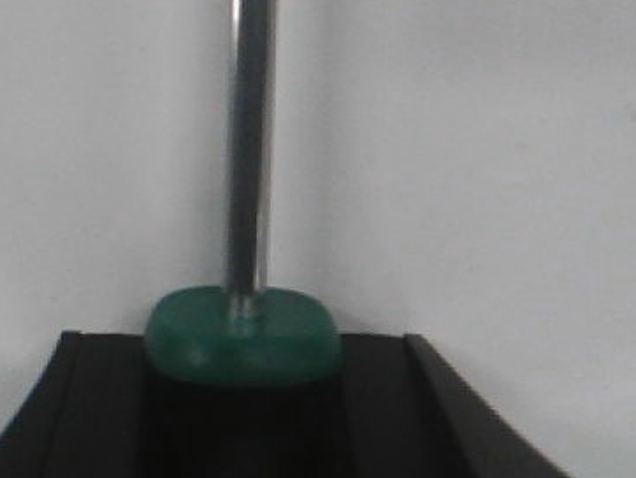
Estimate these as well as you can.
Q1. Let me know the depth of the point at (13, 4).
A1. approximately 0.11 m

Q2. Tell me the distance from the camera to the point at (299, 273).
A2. approximately 0.12 m

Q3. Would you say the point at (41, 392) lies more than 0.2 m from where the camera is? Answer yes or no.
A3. no

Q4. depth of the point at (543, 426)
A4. approximately 0.13 m

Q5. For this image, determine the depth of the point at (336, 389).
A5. approximately 0.10 m

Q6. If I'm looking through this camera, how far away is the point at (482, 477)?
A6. approximately 0.08 m

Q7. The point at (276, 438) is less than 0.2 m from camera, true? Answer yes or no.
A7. yes

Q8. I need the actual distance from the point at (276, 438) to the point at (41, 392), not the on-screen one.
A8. approximately 0.03 m

